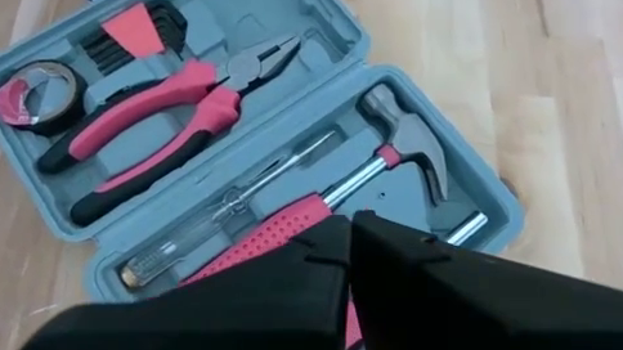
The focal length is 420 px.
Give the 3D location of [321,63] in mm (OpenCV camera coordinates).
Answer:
(6, -66, 246)

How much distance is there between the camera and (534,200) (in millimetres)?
255

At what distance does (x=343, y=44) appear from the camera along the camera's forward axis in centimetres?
25.4

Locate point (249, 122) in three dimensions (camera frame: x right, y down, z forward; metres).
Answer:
(-0.036, -0.030, 0.235)

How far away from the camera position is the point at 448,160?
237 millimetres

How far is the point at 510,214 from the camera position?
0.735ft

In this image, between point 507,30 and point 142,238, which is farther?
point 507,30

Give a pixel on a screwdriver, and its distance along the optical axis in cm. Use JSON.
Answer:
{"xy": [234, 205], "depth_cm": 22.3}

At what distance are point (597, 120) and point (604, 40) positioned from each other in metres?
0.065

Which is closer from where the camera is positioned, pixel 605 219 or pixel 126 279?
pixel 126 279

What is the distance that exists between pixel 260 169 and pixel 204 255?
5.4 centimetres

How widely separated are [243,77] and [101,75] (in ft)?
0.285

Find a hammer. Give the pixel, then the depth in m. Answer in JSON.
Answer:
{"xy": [399, 152], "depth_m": 0.233}

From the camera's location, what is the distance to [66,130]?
0.761ft

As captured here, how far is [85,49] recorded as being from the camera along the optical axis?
24.6 centimetres

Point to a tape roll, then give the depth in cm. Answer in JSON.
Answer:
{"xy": [27, 94], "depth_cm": 23.0}

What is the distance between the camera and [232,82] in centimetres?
24.0

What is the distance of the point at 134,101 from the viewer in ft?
0.749

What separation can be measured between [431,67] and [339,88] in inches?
2.99

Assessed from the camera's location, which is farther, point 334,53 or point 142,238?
point 334,53
